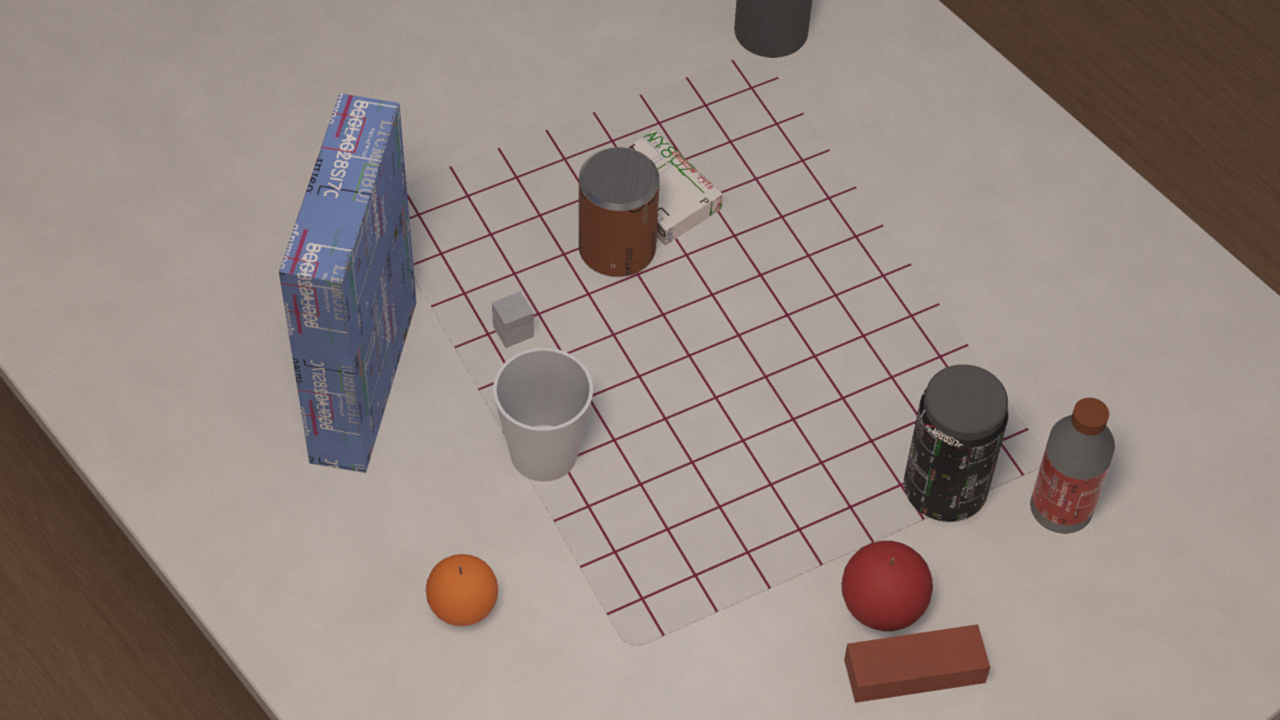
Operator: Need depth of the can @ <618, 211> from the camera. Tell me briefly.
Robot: It's 2.25 m away.
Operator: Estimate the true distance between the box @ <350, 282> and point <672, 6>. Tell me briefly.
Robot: About 0.66 m.
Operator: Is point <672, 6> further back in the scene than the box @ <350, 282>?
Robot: Yes
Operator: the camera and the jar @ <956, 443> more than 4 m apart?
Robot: No
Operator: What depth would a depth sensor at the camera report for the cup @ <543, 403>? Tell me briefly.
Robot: Its depth is about 2.21 m.
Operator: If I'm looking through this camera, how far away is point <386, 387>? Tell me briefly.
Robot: Its depth is about 2.24 m.
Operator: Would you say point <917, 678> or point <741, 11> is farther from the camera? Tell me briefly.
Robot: I'd go with point <741, 11>.
